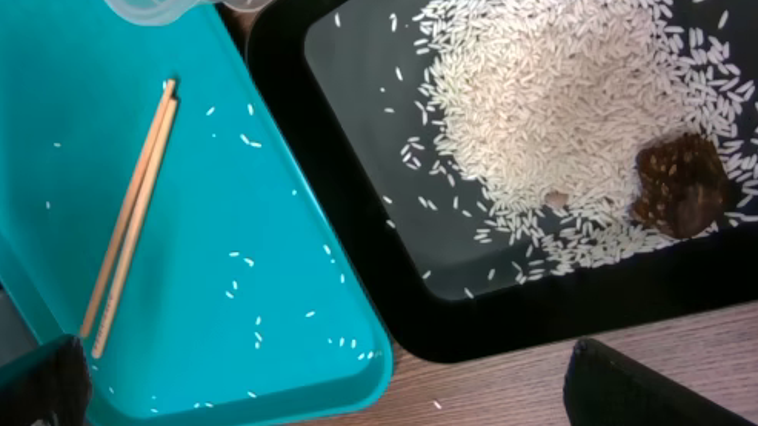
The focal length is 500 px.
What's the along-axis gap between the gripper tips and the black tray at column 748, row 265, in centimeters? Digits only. 10.3
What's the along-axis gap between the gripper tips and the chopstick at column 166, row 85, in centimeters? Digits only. 21.6
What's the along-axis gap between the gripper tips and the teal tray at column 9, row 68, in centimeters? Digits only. 26.7
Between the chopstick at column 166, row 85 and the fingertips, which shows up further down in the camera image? the fingertips
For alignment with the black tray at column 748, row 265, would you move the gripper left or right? right
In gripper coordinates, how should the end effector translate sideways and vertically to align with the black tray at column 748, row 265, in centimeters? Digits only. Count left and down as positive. [-17.6, +4.7]
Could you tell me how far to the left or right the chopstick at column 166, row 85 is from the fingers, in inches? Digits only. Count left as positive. +3.7
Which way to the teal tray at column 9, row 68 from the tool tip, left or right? left
